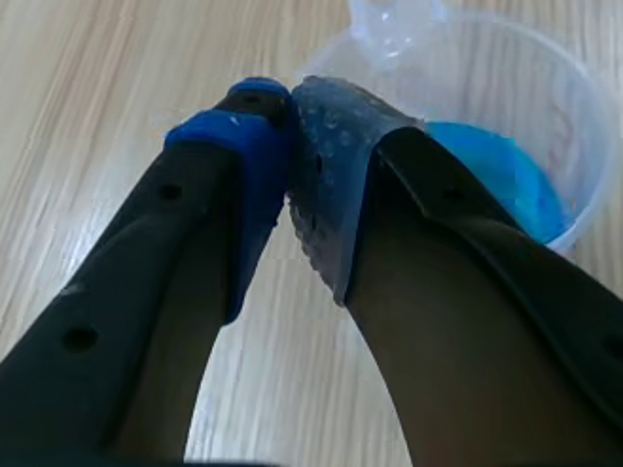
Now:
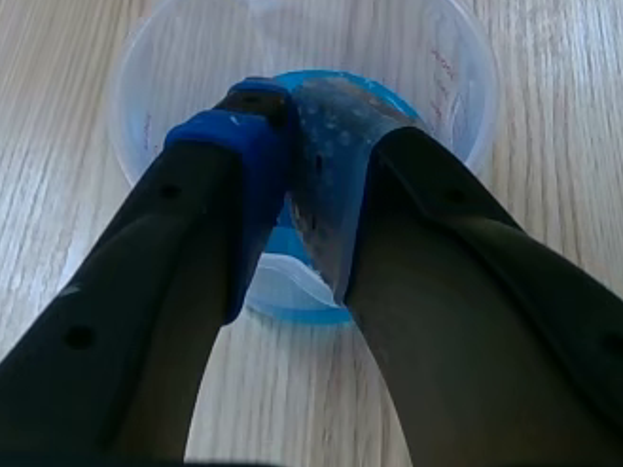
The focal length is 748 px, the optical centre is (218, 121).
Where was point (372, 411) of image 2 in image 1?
hidden
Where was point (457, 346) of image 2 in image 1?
on the gripper
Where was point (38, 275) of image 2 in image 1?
hidden
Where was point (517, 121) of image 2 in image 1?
out of view
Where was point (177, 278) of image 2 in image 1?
on the gripper
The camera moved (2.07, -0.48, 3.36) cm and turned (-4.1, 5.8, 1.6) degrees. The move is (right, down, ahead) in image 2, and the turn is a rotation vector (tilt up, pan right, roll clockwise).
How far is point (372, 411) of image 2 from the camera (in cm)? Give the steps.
Match in image 1: hidden, so can't triangulate
Depth ≈ 21.5 cm
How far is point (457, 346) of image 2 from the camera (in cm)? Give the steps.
Match in image 1: it moves with the camera, so can't triangulate
Depth ≈ 8.4 cm
